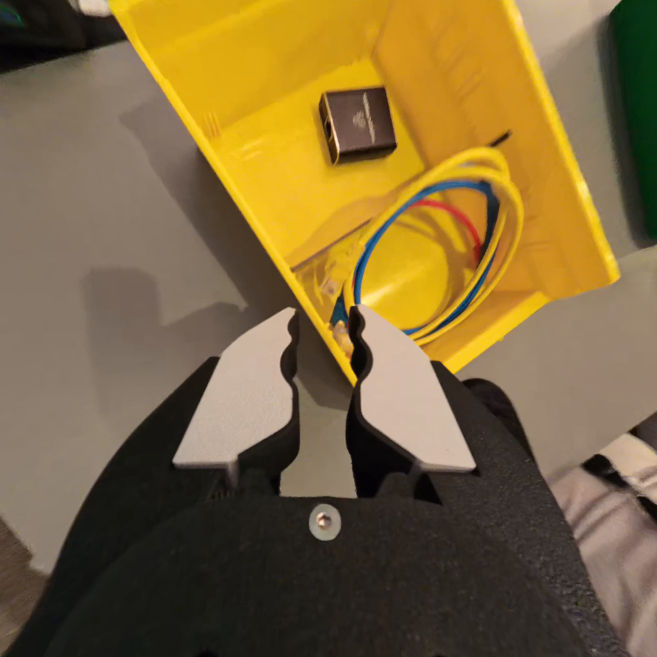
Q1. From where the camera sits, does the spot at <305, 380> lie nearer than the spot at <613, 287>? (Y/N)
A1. Y

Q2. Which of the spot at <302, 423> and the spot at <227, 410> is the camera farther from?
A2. the spot at <302, 423>

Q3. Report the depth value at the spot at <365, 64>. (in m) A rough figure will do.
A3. 0.25 m

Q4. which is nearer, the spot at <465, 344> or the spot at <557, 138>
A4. the spot at <557, 138>

